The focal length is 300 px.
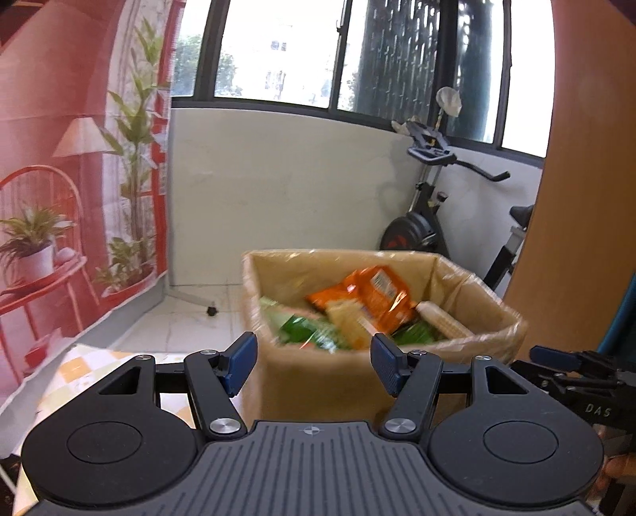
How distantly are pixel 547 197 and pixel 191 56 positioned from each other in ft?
5.699

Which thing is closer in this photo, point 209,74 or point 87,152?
point 87,152

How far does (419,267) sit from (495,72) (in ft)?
5.592

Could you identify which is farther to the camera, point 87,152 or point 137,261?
point 137,261

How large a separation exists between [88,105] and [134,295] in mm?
804

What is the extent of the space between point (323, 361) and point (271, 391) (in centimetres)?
4.7

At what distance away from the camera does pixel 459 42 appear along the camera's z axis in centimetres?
141.0

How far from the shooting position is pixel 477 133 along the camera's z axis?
145.9cm

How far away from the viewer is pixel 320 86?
1.500 metres

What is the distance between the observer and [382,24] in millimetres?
1405

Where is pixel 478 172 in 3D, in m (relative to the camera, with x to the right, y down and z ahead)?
(0.820, -0.486, 1.259)

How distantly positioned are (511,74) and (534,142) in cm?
45.6

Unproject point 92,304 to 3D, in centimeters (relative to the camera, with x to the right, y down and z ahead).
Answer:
(-81.5, 12.9, 86.0)

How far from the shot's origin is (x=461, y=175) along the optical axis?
4.697 ft

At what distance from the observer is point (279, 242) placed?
5.534ft

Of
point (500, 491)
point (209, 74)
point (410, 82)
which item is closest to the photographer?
point (500, 491)

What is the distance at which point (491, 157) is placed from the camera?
121.4cm

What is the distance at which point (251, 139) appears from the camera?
1.402 meters

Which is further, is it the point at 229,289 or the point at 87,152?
the point at 229,289

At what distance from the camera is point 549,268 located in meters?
0.508

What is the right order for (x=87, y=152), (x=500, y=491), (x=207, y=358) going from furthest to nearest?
(x=87, y=152)
(x=207, y=358)
(x=500, y=491)

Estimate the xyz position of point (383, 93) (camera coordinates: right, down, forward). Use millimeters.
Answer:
(442, -1122, 1617)

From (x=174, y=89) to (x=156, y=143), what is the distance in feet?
1.734
